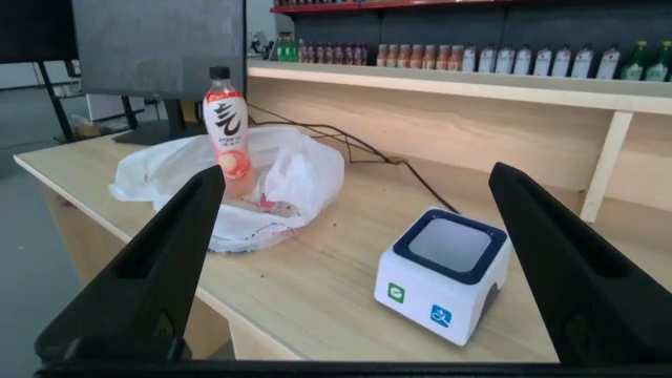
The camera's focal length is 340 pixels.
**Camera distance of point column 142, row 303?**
Around 2.7 in.

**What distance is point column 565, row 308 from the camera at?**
Estimated at 3.2 in.

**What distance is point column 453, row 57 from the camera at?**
It's roughly 78.9 in from the lens.

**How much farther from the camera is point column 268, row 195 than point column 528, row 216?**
Roughly 16.6 in.

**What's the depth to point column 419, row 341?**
It's 12.6 in away.

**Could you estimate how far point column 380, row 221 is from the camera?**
Roughly 20.2 in.

